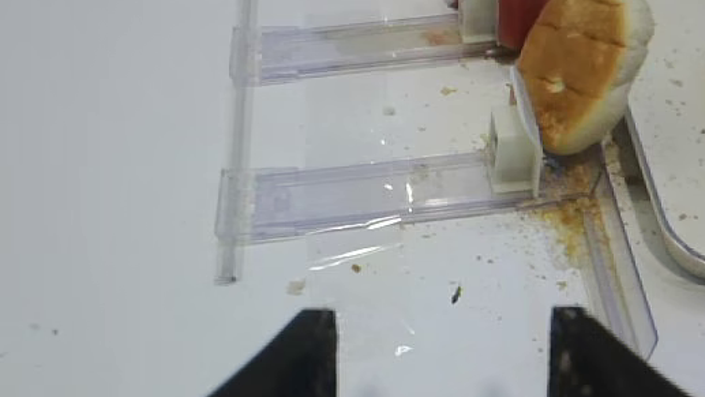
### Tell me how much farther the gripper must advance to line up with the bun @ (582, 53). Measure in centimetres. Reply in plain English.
The axial distance from the jaws to the bun @ (582, 53) is 23.1 centimeters.

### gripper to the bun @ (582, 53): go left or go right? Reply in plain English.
Aligning the TCP with the bun @ (582, 53) requires a shift to the right.

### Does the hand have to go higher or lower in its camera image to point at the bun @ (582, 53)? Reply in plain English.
Per the wrist feed, pointing the jaws at the bun @ (582, 53) needs a move up.

